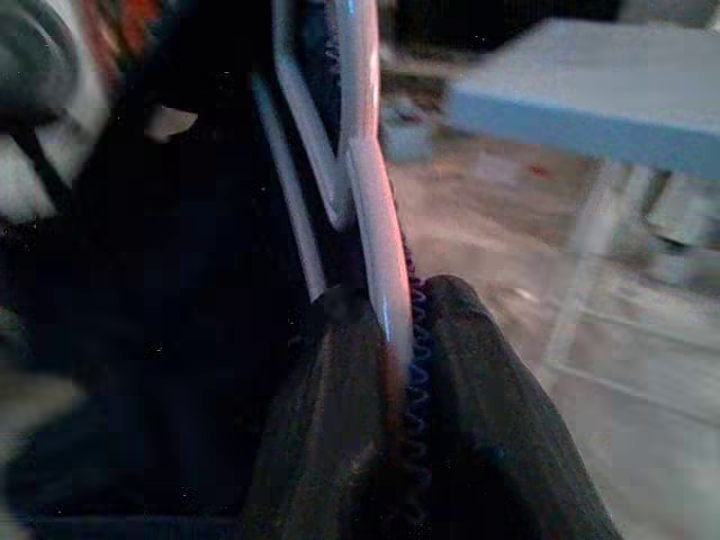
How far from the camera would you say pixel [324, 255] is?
11.1 cm
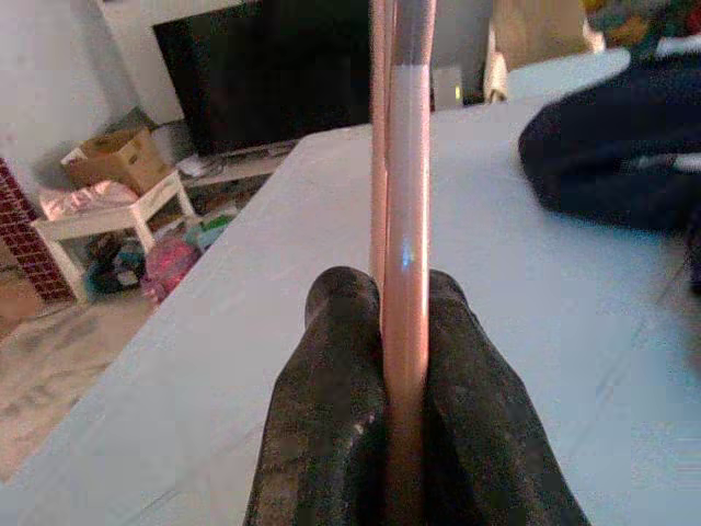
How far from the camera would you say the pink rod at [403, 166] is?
6.7 cm
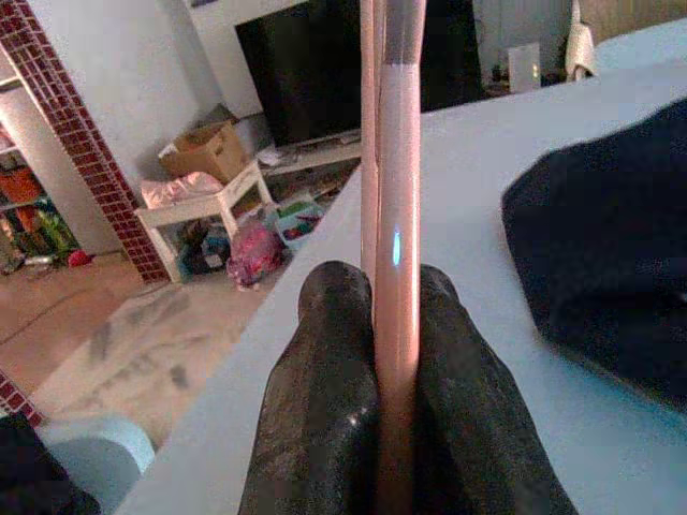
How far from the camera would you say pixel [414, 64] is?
7.0 cm
